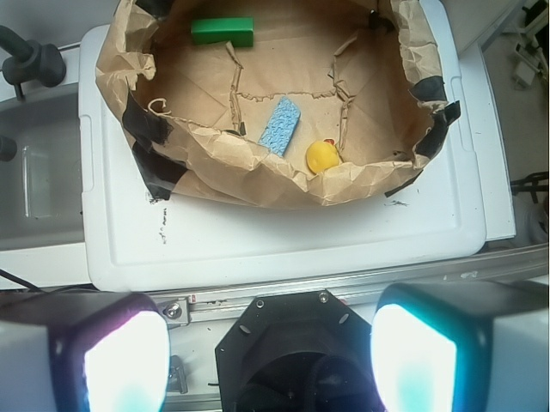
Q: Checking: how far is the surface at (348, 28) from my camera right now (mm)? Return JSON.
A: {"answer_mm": 296}
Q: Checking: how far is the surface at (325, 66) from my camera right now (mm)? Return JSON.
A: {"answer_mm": 302}
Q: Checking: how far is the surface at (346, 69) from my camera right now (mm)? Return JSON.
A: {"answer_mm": 300}
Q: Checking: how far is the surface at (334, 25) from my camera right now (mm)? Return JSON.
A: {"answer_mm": 298}
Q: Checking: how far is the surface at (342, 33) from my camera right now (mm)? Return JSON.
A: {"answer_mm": 299}
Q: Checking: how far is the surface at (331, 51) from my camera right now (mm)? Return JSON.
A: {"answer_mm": 302}
